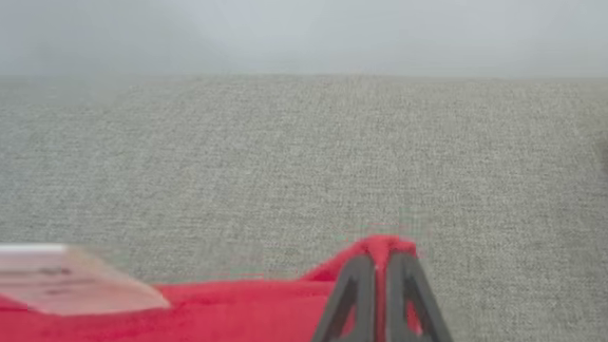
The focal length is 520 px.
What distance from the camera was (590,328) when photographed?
136 mm

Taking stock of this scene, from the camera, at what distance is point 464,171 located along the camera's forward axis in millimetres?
199

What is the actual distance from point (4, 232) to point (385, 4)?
28.5 centimetres

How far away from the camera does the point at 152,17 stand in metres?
0.427

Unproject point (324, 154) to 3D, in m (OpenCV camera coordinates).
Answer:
(0.009, -0.007, 0.219)

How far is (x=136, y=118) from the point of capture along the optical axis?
258 mm

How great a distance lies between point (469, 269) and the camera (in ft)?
0.523

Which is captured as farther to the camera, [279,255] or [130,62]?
[130,62]

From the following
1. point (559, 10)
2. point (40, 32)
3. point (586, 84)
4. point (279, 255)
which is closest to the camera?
point (279, 255)

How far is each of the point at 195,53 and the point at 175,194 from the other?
25.3cm

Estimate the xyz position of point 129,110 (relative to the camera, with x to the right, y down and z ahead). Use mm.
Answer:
(-79, -27, 266)

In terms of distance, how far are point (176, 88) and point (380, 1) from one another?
17.7 centimetres

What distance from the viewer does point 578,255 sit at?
158 mm

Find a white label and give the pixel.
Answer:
[45, 278]

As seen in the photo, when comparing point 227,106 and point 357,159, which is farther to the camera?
point 227,106

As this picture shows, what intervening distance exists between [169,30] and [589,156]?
328mm

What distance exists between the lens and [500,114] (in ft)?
0.775

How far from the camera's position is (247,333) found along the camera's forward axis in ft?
0.483
